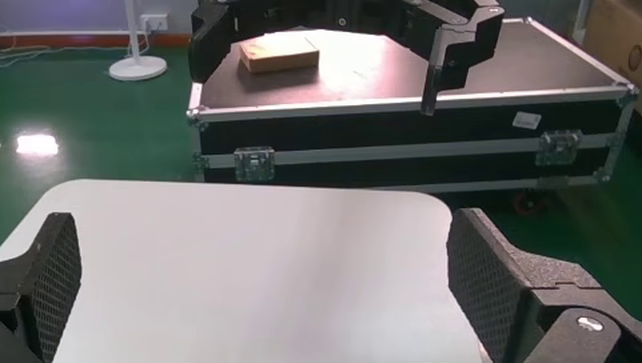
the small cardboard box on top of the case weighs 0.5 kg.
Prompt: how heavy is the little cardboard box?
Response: 0.5 kg

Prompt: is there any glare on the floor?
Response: yes, a bright reflection on the left

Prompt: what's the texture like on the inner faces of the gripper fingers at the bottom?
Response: they have a fine grid-like, bumpy texture.

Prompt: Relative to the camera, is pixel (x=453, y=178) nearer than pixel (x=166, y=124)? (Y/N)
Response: Y

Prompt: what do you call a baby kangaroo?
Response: a joey

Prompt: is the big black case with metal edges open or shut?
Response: shut

